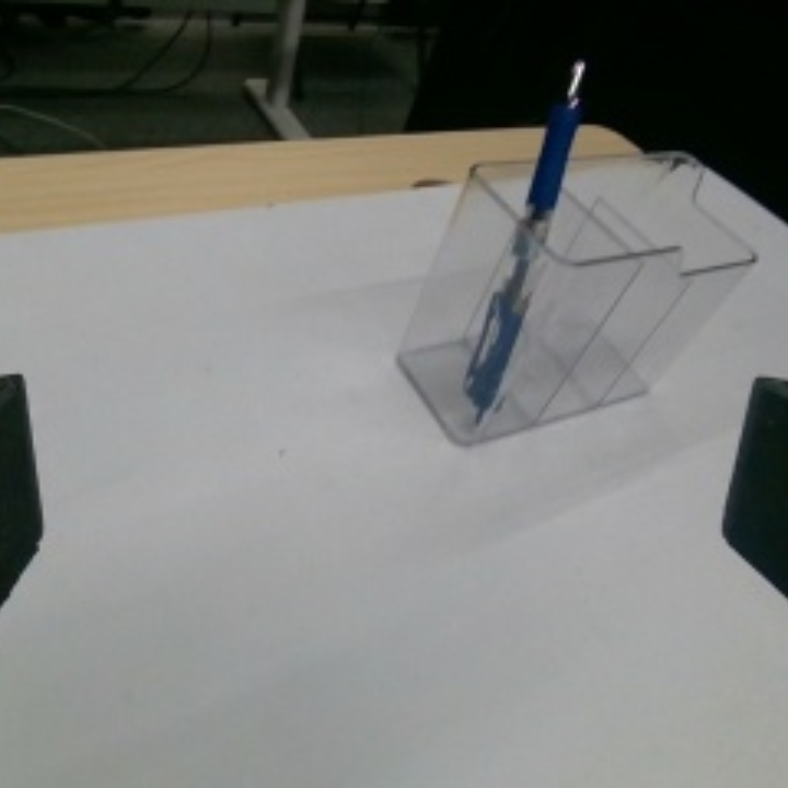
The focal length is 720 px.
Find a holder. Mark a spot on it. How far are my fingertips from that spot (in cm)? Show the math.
Where the fingertips would meet: at (398, 406), depth ≈ 11.2 cm
Holder: at (576, 297), depth ≈ 25.1 cm
Forward = object depth - fingertip depth = 25.1 - 11.2 = 13.9 cm
Right of the fingertips ≈ 7.5 cm
Down from the fingertips ≈ -3.6 cm
Straight-line distance = √(forward² + right² + down²) = √(13.9² + 7.5² + (-3.6)²) = 16.2 cm
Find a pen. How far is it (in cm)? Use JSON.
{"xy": [520, 274], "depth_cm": 25.1}
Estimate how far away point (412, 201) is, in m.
0.438
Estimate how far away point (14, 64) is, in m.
1.723
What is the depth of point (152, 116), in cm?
169.6
